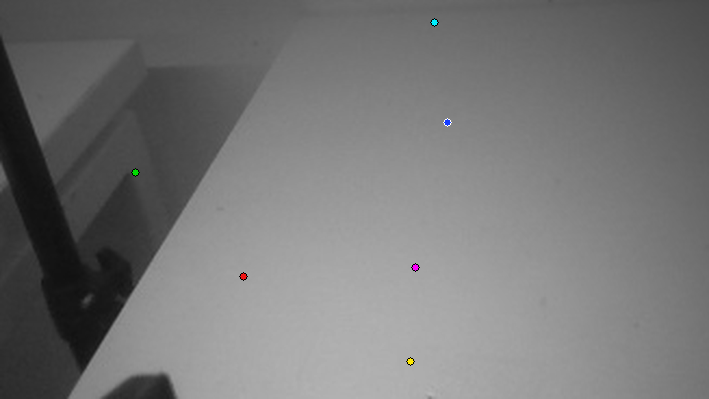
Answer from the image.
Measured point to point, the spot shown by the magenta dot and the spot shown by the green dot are 31cm apart.
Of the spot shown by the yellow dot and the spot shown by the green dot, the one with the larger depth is the spot shown by the green dot.
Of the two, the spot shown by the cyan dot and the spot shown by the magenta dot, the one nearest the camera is the spot shown by the magenta dot.
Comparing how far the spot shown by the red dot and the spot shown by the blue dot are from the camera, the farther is the spot shown by the blue dot.
